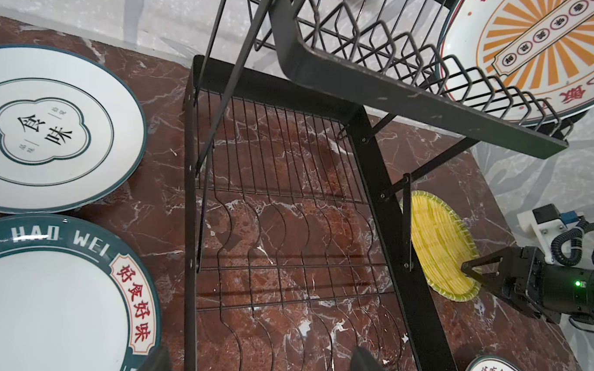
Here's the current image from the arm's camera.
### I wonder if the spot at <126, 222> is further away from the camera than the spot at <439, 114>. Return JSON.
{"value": true}

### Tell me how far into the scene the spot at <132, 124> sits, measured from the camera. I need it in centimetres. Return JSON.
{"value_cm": 33.1}

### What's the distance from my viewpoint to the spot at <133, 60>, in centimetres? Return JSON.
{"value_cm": 39.9}

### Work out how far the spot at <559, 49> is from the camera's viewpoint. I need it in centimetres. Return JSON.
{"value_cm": 28.0}

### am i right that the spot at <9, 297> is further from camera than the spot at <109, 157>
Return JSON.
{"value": false}

